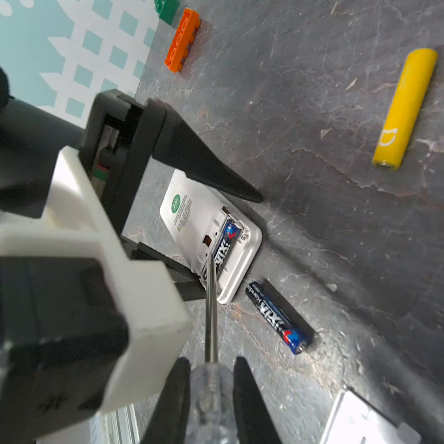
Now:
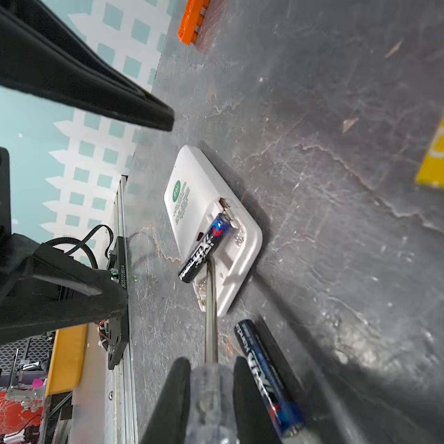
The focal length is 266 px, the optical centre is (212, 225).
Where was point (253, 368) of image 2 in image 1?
[266, 313]
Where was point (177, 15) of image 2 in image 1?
[157, 46]
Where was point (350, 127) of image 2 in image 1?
[325, 134]
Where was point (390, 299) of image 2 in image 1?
[361, 240]
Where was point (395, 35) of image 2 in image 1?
[351, 76]
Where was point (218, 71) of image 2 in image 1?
[208, 95]
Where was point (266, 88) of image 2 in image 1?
[257, 109]
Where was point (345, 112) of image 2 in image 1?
[321, 125]
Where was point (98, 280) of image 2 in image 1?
moved
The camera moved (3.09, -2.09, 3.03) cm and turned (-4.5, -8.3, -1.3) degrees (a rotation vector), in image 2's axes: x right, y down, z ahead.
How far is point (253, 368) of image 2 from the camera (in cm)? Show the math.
Same point in image 1: (266, 313)
Lens distortion: small, but non-square pixels can throw off triangulation
Depth: about 10.5 cm
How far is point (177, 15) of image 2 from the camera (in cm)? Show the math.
Same point in image 1: (157, 46)
Lens distortion: small, but non-square pixels can throw off triangulation
Depth: about 39.8 cm
